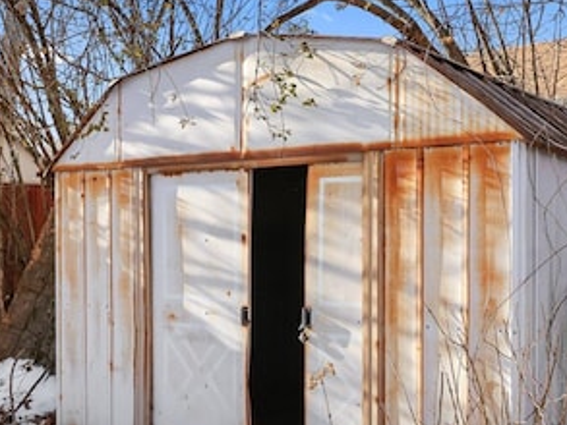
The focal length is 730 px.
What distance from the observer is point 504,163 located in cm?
384

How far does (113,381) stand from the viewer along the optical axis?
5.55 meters

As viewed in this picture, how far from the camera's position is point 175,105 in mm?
5242

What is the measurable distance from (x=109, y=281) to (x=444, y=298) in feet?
8.93

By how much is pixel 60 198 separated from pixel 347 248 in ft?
8.81

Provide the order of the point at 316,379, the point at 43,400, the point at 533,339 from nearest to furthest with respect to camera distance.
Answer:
the point at 533,339, the point at 316,379, the point at 43,400

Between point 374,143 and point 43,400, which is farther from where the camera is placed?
point 43,400

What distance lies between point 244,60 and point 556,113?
2.22 meters

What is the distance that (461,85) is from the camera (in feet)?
13.0

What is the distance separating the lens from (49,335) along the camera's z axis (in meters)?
7.32

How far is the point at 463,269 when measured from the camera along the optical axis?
155 inches

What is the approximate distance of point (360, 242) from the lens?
14.4ft

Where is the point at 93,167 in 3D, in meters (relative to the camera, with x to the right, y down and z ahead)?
(-1.42, -0.34, 5.75)

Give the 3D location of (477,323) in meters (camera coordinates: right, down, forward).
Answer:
(1.05, 0.60, 3.86)

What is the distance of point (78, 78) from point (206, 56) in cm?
311

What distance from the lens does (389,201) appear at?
13.9 feet

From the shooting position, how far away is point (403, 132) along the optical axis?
13.8 feet

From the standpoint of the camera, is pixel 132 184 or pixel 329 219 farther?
pixel 132 184

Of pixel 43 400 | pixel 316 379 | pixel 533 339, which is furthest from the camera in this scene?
pixel 43 400

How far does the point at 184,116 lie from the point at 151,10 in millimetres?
3504

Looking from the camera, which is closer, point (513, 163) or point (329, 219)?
point (513, 163)

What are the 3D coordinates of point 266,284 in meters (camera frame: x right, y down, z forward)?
(-0.15, 0.70, 7.00)

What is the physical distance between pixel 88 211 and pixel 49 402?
2.05 meters
